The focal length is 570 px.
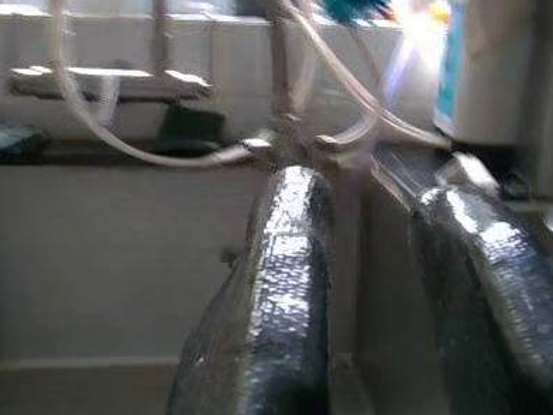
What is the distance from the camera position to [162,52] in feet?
1.72

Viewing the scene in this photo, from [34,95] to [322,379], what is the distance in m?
0.54

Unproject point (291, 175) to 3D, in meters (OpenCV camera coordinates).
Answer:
(0.003, -0.005, 0.095)

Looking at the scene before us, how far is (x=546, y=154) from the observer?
405mm

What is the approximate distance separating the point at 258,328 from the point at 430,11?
1.827 ft

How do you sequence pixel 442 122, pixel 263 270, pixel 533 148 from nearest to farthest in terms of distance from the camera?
pixel 263 270
pixel 533 148
pixel 442 122

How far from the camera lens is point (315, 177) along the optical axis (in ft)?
0.32

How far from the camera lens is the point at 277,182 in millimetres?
94

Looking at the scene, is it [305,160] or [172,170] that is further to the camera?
[172,170]

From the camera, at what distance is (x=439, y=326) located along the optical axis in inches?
3.23

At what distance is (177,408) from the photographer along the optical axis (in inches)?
2.31

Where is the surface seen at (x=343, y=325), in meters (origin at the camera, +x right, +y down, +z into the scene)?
(0.071, 0.123, 0.599)

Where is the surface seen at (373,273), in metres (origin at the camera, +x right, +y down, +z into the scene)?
(0.089, 0.059, 0.518)

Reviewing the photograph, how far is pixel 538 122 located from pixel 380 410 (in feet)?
0.90

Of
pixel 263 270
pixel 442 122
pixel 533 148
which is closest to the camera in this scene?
pixel 263 270

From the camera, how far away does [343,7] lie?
0.42 metres

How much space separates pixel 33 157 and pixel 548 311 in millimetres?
537

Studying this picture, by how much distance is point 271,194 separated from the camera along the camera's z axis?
90 millimetres

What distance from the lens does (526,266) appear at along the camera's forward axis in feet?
0.22

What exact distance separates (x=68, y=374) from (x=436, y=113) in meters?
0.46

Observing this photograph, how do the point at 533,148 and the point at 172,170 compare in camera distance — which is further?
the point at 172,170

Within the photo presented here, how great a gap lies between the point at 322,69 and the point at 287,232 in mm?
498
